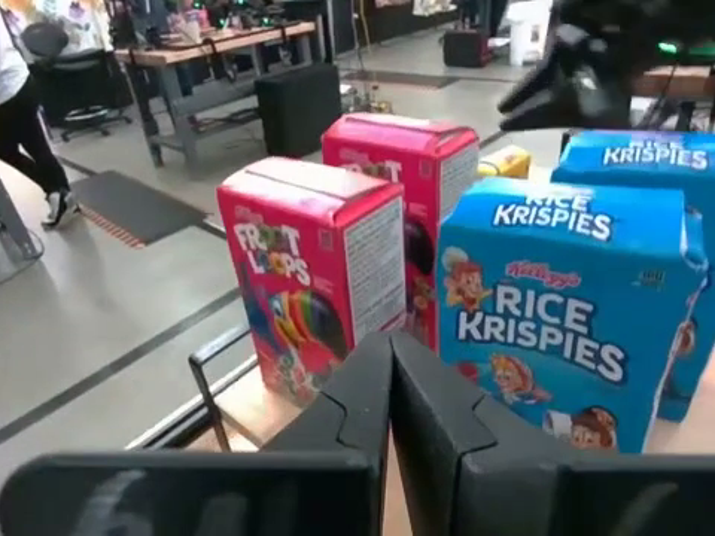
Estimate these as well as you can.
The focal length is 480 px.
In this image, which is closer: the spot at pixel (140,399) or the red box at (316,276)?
The red box at (316,276)
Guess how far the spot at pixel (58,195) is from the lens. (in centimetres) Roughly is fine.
272 cm
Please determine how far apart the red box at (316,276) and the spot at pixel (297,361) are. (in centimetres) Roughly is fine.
6 cm
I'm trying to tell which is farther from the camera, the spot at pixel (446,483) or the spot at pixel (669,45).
The spot at pixel (669,45)
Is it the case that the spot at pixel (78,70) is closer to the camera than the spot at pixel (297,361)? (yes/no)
No
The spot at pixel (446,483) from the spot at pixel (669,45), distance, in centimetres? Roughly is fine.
41 cm
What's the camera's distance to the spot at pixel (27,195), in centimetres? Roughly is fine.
313 cm
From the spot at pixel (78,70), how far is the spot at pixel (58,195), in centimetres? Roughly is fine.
214 cm
